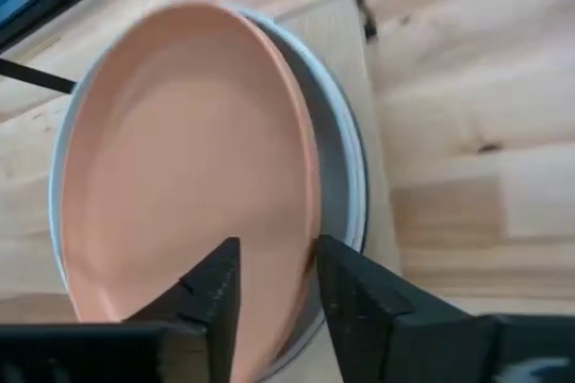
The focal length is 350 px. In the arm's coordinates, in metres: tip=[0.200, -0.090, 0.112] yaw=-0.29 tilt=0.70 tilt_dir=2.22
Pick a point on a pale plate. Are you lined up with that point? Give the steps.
Pale plate: pixel (341, 182)
Where the gripper would land if lowered straight down: (375, 226)
Error right in the picture ≈ 0.011 m, after correcting for the viewing angle (in raw pixels, the point is left of the landing spot)
Error up in the picture ≈ 0.022 m
Picture right, in the arm's axes = (cos(yaw), sin(yaw)) = (cos(-0.29), sin(-0.29)) = (0.958, -0.286)
Picture up, in the arm's axes = (-sin(yaw), cos(yaw)) = (0.286, 0.958)
Move = error right * picture right + error up * picture up = 0.011 * (0.958, -0.286) + 0.022 * (0.286, 0.958) = (0.017, 0.018) m
Goal = tip + move = (0.200, -0.090) + (0.017, 0.018) = (0.217, -0.072) m
Length of the move = sqrt(0.017^2 + 0.018^2) = 0.025 m
Lined up (within 0.02 m)? 0.025 >= 0.02, so no
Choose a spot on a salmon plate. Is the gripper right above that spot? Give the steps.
Salmon plate: pixel (186, 160)
Where the gripper would land if lowered straight down: (375, 226)
Error right in the picture ≈ -0.075 m
Error up in the picture ≈ 0.037 m
Picture right, in the arm's axes = (cos(yaw), sin(yaw)) = (cos(-0.29), sin(-0.29)) = (0.958, -0.286)
Picture up, in the arm's axes = (-sin(yaw), cos(yaw)) = (0.286, 0.958)
Move = error right * picture right + error up * picture up = -0.075 * (0.958, -0.286) + 0.037 * (0.286, 0.958) = (-0.061, 0.057) m
Goal = tip + move = (0.200, -0.090) + (-0.061, 0.057) = (0.139, -0.033) m
Length of the move = sqrt((-0.061)^2 + 0.057^2) = 0.083 m
Lined up (within 0.02 m)? 0.083 >= 0.02, so no
